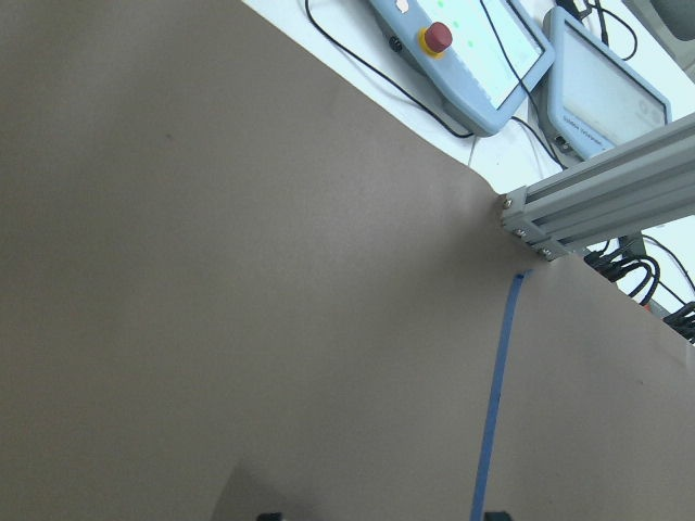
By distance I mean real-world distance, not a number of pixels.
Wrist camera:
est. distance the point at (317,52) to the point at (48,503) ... 43.7 cm
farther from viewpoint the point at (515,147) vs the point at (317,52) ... The point at (515,147)
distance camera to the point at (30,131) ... 24.6 cm
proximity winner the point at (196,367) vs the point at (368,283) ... The point at (196,367)
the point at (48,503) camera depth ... 21.5 cm
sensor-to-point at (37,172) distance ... 24.4 cm
